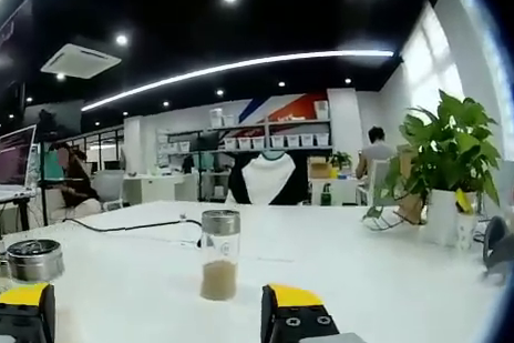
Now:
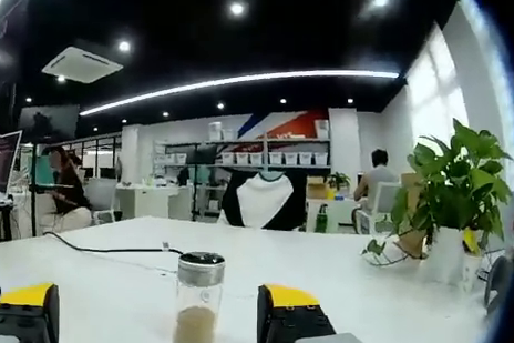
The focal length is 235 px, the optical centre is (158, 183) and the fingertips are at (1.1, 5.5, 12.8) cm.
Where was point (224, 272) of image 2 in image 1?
[240, 226]
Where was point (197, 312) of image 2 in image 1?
[219, 265]
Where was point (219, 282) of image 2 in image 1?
[237, 232]
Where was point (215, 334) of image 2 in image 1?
[237, 284]
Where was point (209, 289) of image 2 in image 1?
[229, 239]
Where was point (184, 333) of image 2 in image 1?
[209, 284]
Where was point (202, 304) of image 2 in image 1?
[223, 257]
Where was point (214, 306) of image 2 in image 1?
[233, 259]
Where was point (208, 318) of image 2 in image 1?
[230, 269]
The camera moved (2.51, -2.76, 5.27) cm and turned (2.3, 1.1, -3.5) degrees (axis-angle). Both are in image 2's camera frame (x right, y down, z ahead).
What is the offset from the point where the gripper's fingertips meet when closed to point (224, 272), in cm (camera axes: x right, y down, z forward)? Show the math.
Match in image 1: (240, 226)
Lens distortion: too large to triangulate
Estimated depth ~ 24.7 cm
Right of the camera ~ 7.5 cm
Down from the camera ~ 10.2 cm
From the fingertips = (right, down, depth) - fingertips = (7.5, 10.2, 24.7) - (1.1, 5.5, 12.8) = (6.4, 4.7, 11.9) cm
Between the fingers? no
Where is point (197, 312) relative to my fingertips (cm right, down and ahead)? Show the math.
Match in image 1: (219, 265)
Lens distortion: too large to triangulate
Estimated depth ~ 23.8 cm
Right of the camera ~ 4.5 cm
Down from the camera ~ 14.9 cm
From the fingertips = (right, down, depth) - fingertips = (4.5, 14.9, 23.8) - (1.1, 5.5, 12.8) = (3.4, 9.4, 11.0) cm
Between the fingers? no
